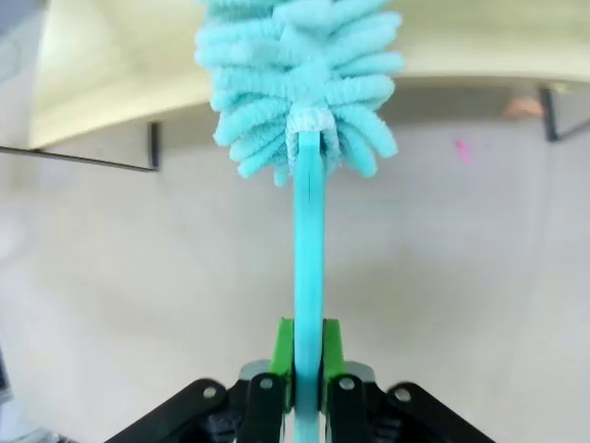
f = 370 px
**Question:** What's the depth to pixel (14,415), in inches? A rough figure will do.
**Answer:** approximately 57 inches

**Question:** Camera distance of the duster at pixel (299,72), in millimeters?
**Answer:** approximately 120 millimeters

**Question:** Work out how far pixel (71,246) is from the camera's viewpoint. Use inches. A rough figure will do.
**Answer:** approximately 16 inches

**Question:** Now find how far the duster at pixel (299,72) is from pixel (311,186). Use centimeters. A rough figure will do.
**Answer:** approximately 4 centimeters

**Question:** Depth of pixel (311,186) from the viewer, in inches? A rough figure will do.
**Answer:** approximately 5 inches

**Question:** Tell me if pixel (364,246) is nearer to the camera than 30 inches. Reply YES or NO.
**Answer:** YES

